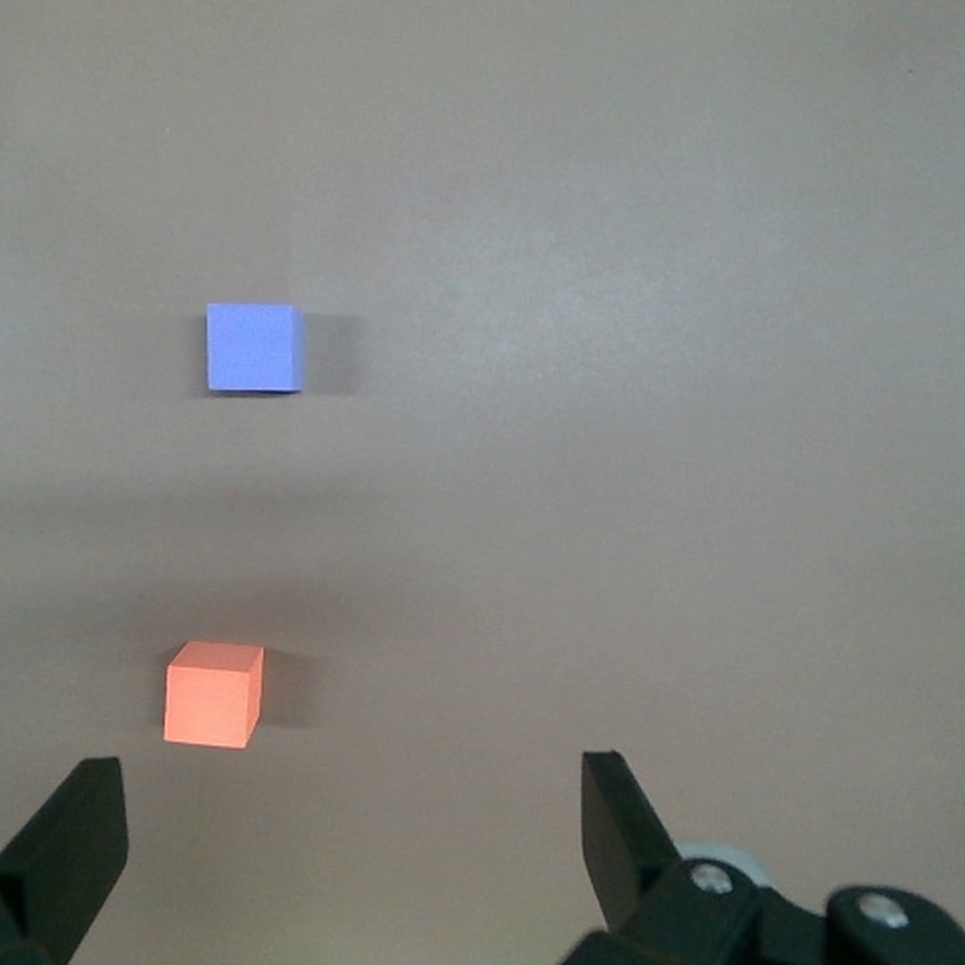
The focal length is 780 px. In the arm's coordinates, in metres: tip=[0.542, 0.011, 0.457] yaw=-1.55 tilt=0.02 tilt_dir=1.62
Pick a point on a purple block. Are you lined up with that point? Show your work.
Purple block: pixel (254, 348)
Spot straight below the gripper: (399, 494)
Offset right in the image ≈ -0.097 m
Offset up in the image ≈ 0.111 m
Image right, in the arm's axes = (cos(yaw), sin(yaw)) = (cos(-1.55), sin(-1.55)) = (0.021, -1.000)
Image up, in the arm's axes = (-sin(yaw), cos(yaw)) = (1.000, 0.021)
Move = offset right × image right + offset up × image up = -0.097 × (0.021, -1.000) + 0.111 × (1.000, 0.021) = (0.109, 0.099) m
Target = tip + move = (0.542, 0.011) + (0.109, 0.099) = (0.651, 0.110) m
Length of the move = √(0.109² + 0.099²) = 0.147 m
Lined up (within 0.02 m)? 0.147 ≥ 0.02, so no
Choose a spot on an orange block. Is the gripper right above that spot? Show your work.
Orange block: pixel (214, 694)
Spot straight below the gripper: (399, 494)
Offset right in the image ≈ -0.137 m
Offset up in the image ≈ -0.140 m
Image right, in the arm's axes = (cos(yaw), sin(yaw)) = (cos(-1.55), sin(-1.55)) = (0.021, -1.000)
Image up, in the arm's axes = (-sin(yaw), cos(yaw)) = (1.000, 0.021)
Move = offset right × image right + offset up × image up = -0.137 × (0.021, -1.000) + (-0.140) × (1.000, 0.021) = (-0.143, 0.134) m
Target = tip + move = (0.542, 0.011) + (-0.143, 0.134) = (0.399, 0.145) m
Length of the move = √((-0.143)² + 0.134²) = 0.196 m
Lined up (within 0.02 m)? 0.196 ≥ 0.02, so no
